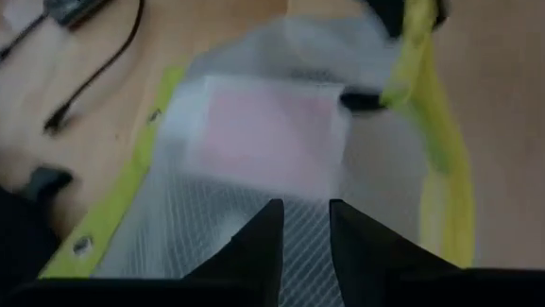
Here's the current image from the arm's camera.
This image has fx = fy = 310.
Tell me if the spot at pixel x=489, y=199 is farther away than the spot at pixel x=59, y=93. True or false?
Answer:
false
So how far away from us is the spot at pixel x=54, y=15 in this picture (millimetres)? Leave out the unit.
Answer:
350
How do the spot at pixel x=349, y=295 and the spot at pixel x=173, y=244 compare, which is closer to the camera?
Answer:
spot at pixel x=349, y=295
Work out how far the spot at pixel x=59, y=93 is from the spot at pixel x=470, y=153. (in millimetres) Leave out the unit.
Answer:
370
